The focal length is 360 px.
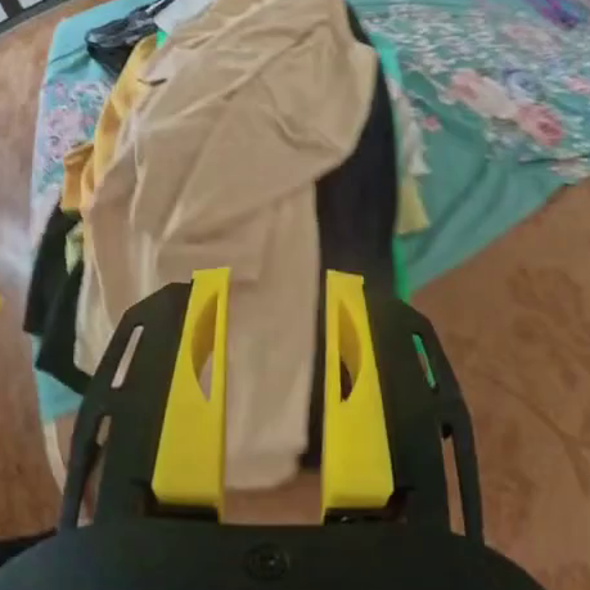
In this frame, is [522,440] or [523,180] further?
[523,180]

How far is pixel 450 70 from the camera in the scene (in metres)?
0.740

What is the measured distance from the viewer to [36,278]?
0.479m

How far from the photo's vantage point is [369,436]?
72mm

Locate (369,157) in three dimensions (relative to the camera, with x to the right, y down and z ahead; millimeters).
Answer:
(92, -165, 415)

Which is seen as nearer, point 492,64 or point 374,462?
point 374,462

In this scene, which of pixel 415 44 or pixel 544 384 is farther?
pixel 415 44

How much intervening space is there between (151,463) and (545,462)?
1.968ft

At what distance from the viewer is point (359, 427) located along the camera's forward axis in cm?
7.3

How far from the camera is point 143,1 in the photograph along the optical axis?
873 mm

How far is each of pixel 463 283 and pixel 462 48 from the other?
0.713 metres

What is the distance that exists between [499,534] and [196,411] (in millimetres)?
560

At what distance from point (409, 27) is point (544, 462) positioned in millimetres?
1064

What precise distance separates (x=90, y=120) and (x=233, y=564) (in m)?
0.876

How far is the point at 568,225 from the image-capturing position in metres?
0.587

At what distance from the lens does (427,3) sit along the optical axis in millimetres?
907

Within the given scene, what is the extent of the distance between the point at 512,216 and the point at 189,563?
0.704 m

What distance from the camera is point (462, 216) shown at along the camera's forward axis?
0.581 metres

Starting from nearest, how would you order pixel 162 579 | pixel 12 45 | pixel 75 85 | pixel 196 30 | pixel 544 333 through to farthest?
pixel 162 579, pixel 196 30, pixel 544 333, pixel 75 85, pixel 12 45

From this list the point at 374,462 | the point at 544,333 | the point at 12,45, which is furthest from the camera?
the point at 12,45

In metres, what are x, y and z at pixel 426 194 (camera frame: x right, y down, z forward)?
(0.229, -0.171, 0.592)

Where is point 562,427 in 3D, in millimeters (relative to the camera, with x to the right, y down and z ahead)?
(420, 207, 459)

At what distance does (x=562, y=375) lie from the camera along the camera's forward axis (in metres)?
0.488
